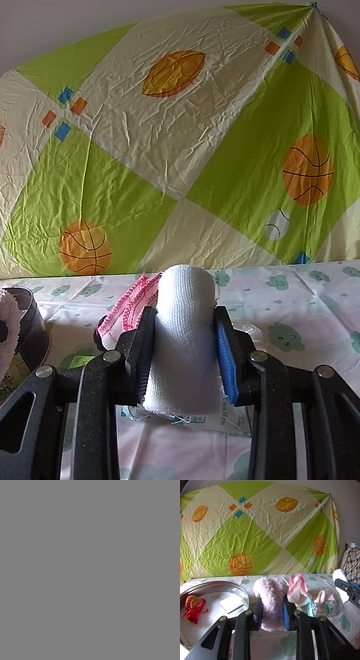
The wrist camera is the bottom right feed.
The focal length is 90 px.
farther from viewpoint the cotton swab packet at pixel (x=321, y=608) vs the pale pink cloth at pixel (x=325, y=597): the pale pink cloth
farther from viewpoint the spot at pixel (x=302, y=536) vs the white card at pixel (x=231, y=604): the spot at pixel (x=302, y=536)
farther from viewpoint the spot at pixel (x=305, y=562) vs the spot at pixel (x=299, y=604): the spot at pixel (x=305, y=562)
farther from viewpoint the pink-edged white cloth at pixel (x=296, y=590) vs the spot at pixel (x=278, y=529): the spot at pixel (x=278, y=529)
